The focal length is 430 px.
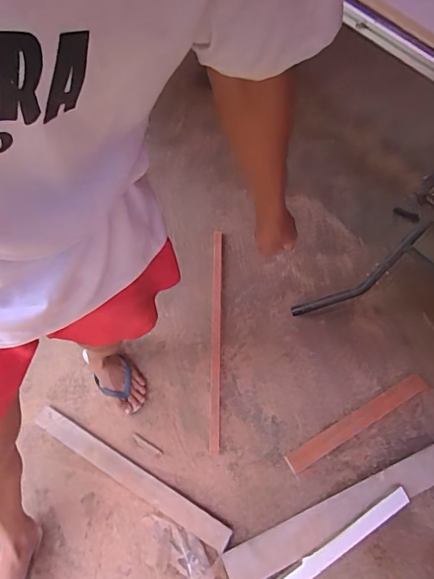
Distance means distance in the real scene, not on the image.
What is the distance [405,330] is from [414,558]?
68.6 centimetres

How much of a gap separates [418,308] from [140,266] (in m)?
1.239

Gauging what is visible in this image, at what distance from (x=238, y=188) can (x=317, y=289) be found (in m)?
0.539

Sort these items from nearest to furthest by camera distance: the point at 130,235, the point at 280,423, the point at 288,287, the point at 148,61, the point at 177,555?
the point at 148,61, the point at 130,235, the point at 177,555, the point at 280,423, the point at 288,287

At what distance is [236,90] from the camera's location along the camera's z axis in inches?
17.16

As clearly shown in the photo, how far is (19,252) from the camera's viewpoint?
37.0cm

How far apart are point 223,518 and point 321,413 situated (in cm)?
40.7

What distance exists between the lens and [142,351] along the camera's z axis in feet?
4.372

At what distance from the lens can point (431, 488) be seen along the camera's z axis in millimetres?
1195

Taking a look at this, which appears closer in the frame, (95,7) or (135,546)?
(95,7)

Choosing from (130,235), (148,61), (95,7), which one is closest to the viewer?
(95,7)

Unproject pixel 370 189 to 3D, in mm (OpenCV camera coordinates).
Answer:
(644, -420, 1817)

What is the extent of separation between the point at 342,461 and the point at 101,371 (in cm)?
72.9

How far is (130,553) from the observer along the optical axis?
1.055m

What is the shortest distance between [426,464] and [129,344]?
0.934 m

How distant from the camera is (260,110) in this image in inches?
17.91

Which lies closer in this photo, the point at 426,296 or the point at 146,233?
the point at 146,233

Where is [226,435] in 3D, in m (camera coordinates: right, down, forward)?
(0.026, 0.411, 1.213)

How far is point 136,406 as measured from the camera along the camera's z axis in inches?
47.63

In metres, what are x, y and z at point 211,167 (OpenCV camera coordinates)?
(-0.021, -0.499, 1.765)

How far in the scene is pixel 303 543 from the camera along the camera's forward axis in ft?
3.528

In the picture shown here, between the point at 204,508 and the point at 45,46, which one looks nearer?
the point at 45,46

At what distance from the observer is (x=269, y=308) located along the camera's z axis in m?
1.441
